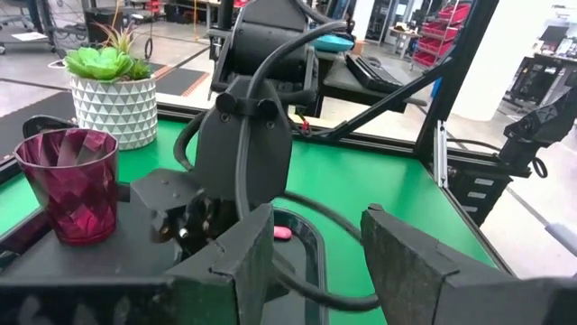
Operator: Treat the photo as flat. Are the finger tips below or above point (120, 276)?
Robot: above
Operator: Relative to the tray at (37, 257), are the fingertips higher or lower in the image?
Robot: higher
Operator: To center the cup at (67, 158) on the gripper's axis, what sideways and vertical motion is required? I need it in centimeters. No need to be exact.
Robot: left by 30, down by 6
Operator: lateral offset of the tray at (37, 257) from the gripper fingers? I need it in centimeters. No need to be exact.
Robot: left by 30
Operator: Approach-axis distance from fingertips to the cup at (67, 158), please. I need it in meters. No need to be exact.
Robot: 0.26
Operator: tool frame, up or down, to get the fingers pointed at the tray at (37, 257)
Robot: down
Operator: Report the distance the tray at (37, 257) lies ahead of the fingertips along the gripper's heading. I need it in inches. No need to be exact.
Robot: 7
